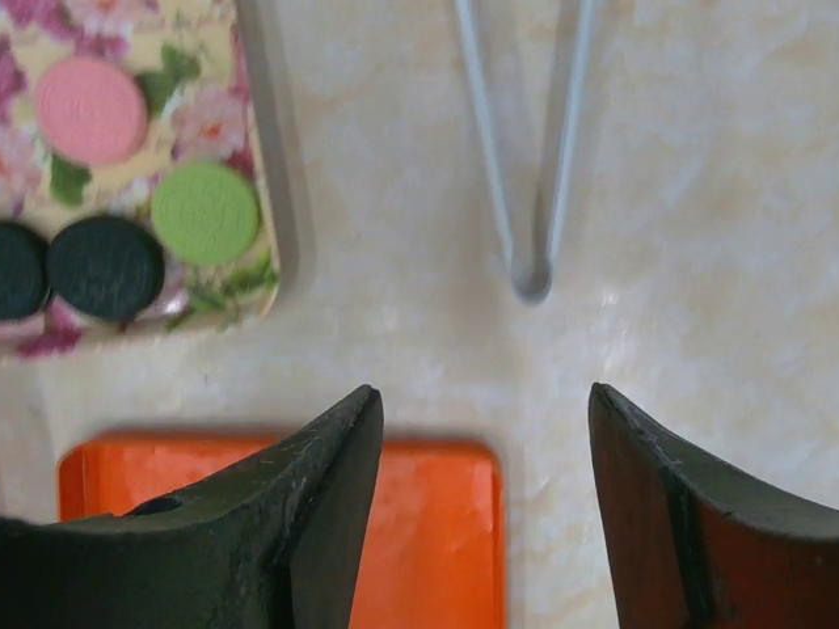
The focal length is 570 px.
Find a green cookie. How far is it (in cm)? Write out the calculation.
Position in the image: (205, 199)
Edges: (152, 213), (258, 213)
Size in pixels = 258 - 152 = 106 px
True size ≈ 4.6 cm
Distance = focal length * true size / size in pixels = 570 * 4.6 / 106 = 24.7 cm
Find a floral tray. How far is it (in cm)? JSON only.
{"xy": [171, 39], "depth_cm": 24.0}
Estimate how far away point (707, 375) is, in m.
0.265
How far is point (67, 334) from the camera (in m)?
0.252
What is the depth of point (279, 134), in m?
0.249
